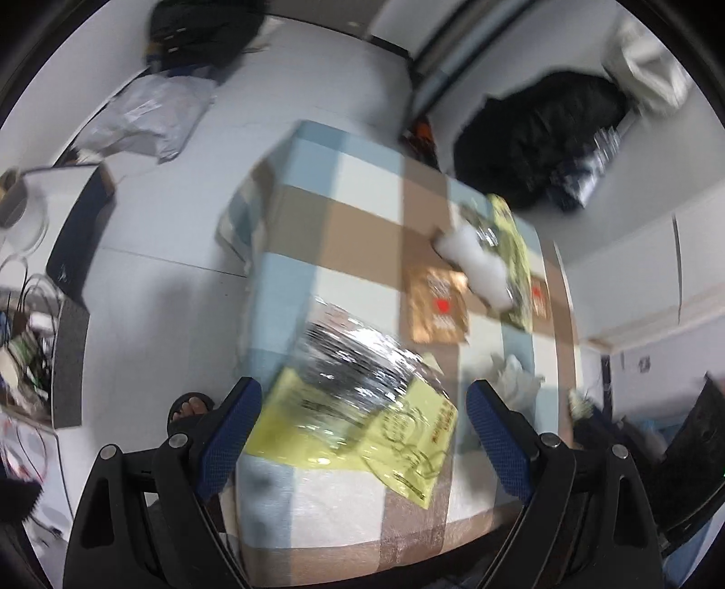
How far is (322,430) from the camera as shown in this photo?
0.142 metres

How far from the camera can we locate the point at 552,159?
0.388 meters

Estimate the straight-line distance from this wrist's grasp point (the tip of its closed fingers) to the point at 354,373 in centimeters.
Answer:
4.6

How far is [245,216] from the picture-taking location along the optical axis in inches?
15.88

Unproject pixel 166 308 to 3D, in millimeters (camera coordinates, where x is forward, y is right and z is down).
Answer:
(485, -411, -2)

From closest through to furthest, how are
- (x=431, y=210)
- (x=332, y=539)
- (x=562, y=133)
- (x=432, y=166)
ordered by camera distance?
(x=332, y=539) → (x=431, y=210) → (x=562, y=133) → (x=432, y=166)

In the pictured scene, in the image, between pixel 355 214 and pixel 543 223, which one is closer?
pixel 355 214

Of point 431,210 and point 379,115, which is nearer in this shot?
point 431,210

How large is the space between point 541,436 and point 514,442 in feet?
0.034

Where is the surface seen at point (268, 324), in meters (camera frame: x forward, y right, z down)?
(0.160, -0.056, 0.009)

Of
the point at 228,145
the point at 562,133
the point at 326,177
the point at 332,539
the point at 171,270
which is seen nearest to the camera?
the point at 332,539

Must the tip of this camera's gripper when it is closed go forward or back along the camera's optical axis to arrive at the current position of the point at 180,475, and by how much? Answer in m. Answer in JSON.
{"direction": "back", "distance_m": 0.078}

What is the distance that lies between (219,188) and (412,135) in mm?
756

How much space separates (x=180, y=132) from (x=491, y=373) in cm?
84.9

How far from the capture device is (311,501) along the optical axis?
0.452ft

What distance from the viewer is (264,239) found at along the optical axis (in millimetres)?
180

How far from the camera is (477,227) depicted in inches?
10.62

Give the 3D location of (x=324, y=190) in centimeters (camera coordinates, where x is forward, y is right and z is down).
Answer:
(20.8, -3.0, -9.5)

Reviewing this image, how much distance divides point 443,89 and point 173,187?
89.9cm

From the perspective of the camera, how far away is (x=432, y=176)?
0.277m

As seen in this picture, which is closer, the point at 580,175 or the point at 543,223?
the point at 580,175

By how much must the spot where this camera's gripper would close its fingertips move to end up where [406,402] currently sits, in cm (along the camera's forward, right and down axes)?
(4.6, 3.0, 2.7)

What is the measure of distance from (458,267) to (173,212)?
652 millimetres

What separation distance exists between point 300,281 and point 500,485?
0.257 meters

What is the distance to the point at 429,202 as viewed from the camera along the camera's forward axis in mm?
260

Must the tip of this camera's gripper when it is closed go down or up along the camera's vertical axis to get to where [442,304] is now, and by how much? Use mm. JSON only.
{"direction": "up", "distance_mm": 39}

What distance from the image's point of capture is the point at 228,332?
535mm
